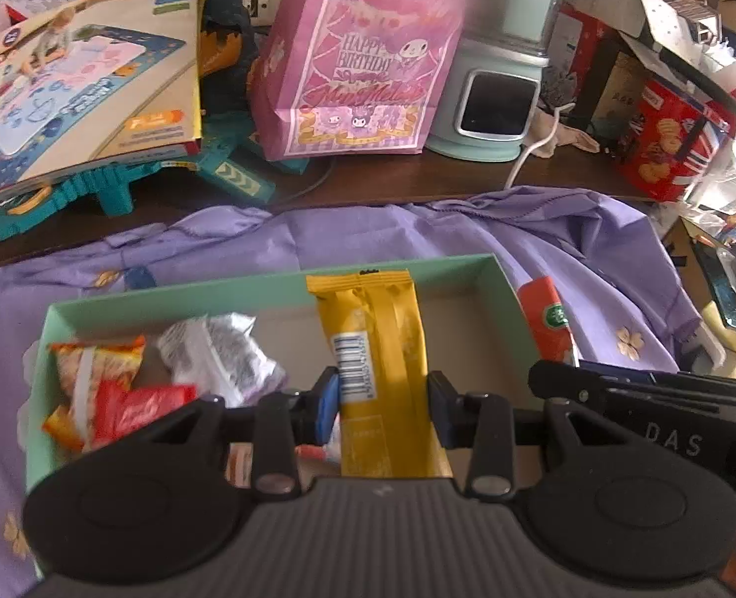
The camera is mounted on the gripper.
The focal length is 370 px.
Which one's nearer, the silvery crumpled packet at (219,351) or the pink birthday bag at (357,64)?
silvery crumpled packet
How far is the worktop at (427,178) from me, looking through this camera? Give it in centimetres. Leave out the unit.
44.3
Which is the more faraway one, the red cookie box at (670,143) or the small orange packet at (99,361)?
red cookie box
Relative to the camera, is the long yellow snack bar at (378,346) nearer than the green box at (459,272)? Return a boolean.
true
